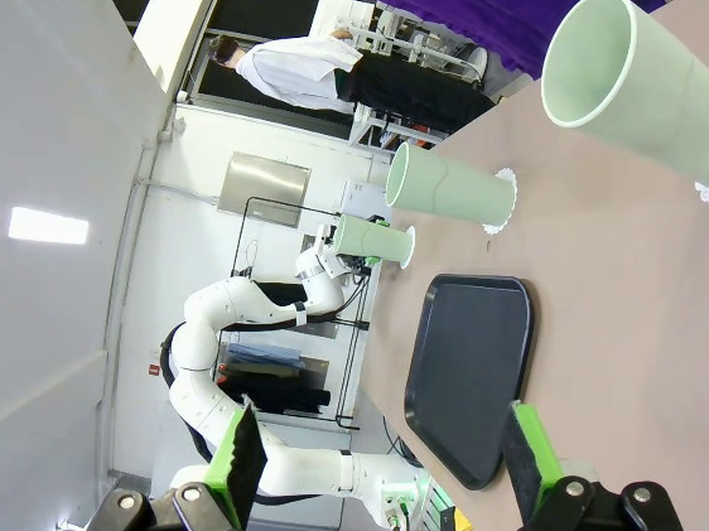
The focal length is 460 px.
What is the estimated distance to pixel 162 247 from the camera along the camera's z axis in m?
4.20

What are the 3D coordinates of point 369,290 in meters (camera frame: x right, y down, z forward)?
(0.138, 0.241, 4.375)

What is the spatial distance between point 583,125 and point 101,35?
3557 mm

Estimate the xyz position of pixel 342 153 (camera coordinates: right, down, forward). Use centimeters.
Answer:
(-12.3, -109.9, 439.4)

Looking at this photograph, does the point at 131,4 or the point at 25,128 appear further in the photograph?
the point at 131,4

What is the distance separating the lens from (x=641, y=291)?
327mm

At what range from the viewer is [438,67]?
10.588ft

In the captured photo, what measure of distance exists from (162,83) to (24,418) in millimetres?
3207

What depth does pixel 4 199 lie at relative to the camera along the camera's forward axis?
6.976ft

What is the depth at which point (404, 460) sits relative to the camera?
100.7 centimetres

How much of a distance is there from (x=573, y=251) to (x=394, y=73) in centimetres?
214.4

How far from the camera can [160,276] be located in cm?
419.1

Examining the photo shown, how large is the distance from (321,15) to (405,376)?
2925 millimetres

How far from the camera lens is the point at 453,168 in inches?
22.78

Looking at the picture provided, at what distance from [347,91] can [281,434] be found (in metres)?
3.22

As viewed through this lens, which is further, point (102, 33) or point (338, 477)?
point (102, 33)

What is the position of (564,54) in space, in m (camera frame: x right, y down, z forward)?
(0.128, -0.132, 0.243)

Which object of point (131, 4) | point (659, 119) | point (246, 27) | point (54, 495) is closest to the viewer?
point (659, 119)

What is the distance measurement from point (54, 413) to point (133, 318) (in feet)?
4.42

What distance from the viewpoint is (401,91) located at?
2.35 meters

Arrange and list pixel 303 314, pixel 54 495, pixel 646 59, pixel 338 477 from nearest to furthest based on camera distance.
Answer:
pixel 646 59, pixel 338 477, pixel 303 314, pixel 54 495

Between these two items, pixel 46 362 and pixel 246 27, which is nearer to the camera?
pixel 46 362

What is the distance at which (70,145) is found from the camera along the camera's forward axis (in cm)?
274.9
